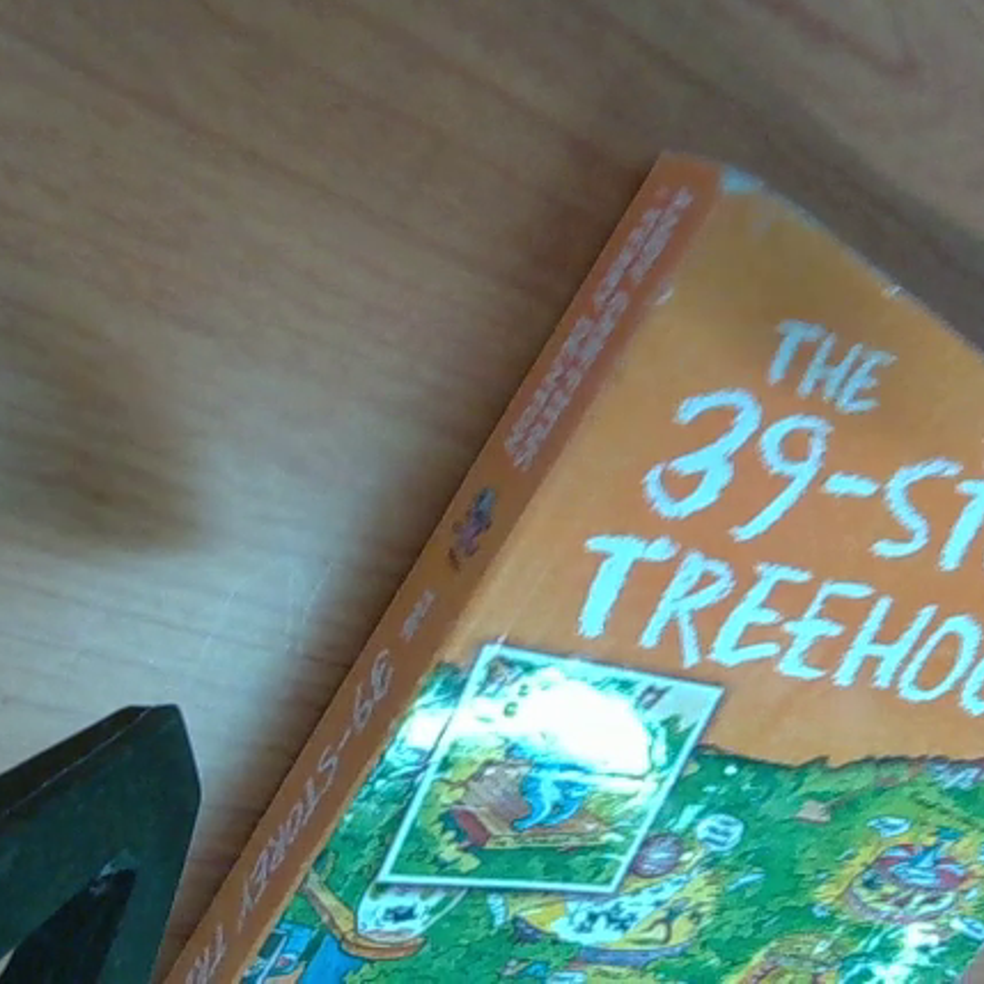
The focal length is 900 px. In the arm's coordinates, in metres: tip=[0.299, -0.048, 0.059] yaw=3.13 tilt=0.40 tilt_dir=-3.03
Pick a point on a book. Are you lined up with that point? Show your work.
Book: pixel (709, 661)
Spot straight below the gripper: (532, 643)
Error right in the picture: about 0.026 m
Error up in the picture: about -0.010 m
Picture right, in the arm's axes = (cos(yaw), sin(yaw)) = (cos(3.13), sin(3.13)) = (-1.000, 0.012)
Picture up, in the arm's axes = (-sin(yaw), cos(yaw)) = (-0.012, -1.000)
Move = error right * picture right + error up * picture up = 0.026 * (-1.000, 0.012) + (-0.010) * (-0.012, -1.000) = (-0.026, 0.010) m
Target = tip + move = (0.299, -0.048) + (-0.026, 0.010) = (0.273, -0.038) m
Length of the move = sqrt((-0.026)^2 + 0.010^2) = 0.028 m
Lined up (within 0.02 m)? 0.028 >= 0.02, so no
